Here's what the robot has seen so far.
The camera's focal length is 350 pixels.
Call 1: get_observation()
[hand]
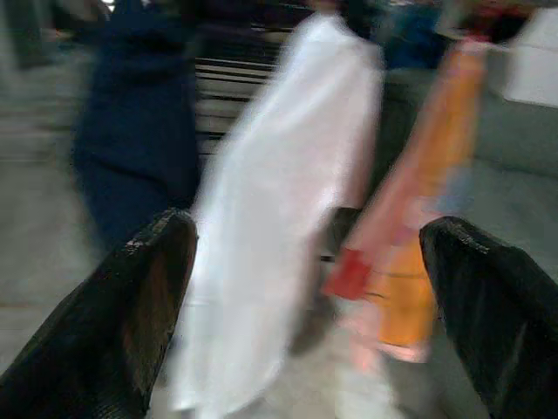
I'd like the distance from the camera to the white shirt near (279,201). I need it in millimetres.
497

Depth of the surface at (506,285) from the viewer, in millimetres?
68

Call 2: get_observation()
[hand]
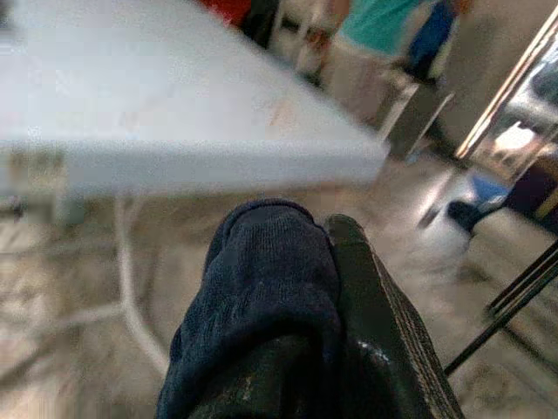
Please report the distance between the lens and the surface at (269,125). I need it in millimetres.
371

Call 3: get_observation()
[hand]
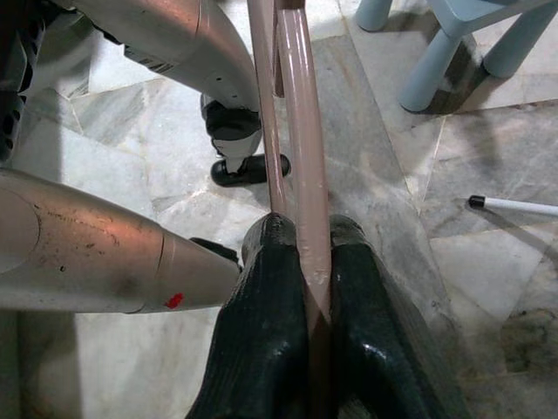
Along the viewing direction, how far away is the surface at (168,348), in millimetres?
781

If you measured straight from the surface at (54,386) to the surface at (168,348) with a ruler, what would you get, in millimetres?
282

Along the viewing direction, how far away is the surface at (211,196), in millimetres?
849

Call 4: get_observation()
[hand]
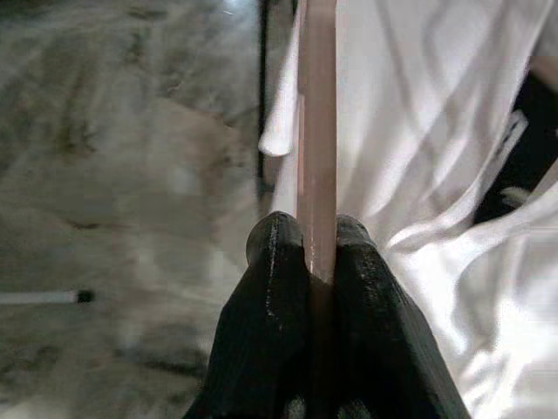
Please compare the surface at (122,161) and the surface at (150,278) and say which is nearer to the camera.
surface at (150,278)

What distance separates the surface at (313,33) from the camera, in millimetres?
94

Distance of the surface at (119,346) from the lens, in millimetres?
796

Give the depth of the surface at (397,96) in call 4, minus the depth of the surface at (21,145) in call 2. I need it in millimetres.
73

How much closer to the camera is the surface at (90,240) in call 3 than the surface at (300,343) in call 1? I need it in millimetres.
685

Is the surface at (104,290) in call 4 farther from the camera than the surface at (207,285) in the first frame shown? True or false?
true

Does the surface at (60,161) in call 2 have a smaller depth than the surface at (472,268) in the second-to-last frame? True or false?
true

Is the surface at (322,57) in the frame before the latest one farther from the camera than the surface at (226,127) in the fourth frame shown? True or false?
false

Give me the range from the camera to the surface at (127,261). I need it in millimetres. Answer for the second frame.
776

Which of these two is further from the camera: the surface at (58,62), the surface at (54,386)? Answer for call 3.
surface at (58,62)

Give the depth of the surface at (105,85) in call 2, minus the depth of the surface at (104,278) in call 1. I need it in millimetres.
253

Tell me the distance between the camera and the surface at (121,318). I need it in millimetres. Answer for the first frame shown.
62

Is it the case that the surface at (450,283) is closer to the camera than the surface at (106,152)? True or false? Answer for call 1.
true

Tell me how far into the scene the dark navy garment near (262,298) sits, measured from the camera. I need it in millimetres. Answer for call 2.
63

